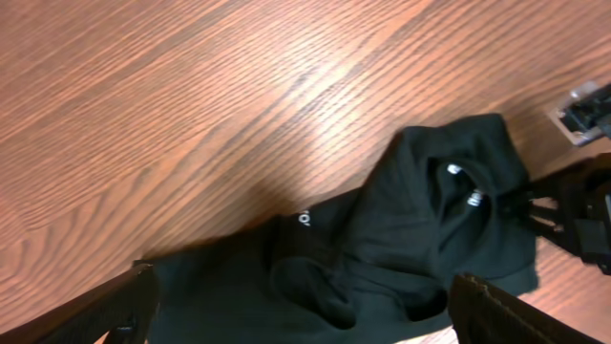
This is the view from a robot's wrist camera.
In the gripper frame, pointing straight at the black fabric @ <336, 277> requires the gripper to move down.
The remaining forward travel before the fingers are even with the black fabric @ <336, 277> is 14.2 cm.
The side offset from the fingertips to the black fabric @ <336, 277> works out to 2.8 cm to the right.
